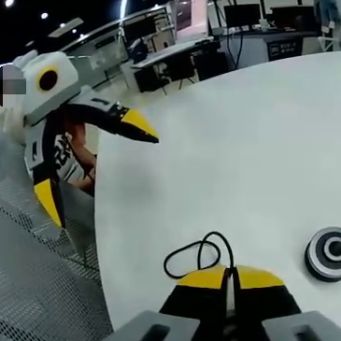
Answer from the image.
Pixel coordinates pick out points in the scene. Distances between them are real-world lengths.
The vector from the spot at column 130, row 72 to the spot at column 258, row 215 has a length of 407.8 centimetres.
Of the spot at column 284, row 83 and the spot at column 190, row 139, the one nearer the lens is the spot at column 190, row 139.
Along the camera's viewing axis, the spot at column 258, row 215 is 16.5 centimetres out.
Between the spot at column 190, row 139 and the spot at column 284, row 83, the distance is 27.6 centimetres.
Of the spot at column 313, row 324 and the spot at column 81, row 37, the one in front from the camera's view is the spot at column 313, row 324.
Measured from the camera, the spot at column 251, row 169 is 21.0 centimetres away.
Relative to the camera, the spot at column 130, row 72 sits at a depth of 359.6 centimetres.
